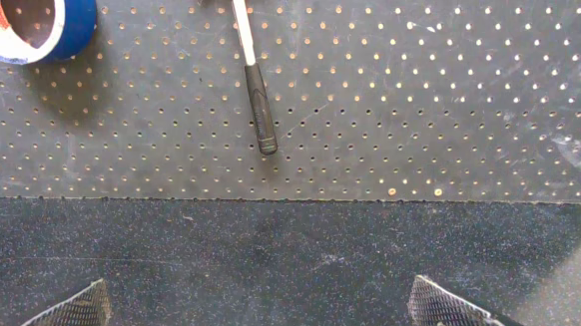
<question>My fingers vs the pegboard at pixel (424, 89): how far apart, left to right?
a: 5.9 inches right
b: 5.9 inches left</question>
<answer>a</answer>
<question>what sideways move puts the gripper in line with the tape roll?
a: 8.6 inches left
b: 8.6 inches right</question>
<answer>a</answer>
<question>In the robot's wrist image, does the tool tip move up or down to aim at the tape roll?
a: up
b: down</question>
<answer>a</answer>
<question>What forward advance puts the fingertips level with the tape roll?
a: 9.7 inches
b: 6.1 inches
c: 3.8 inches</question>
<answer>a</answer>
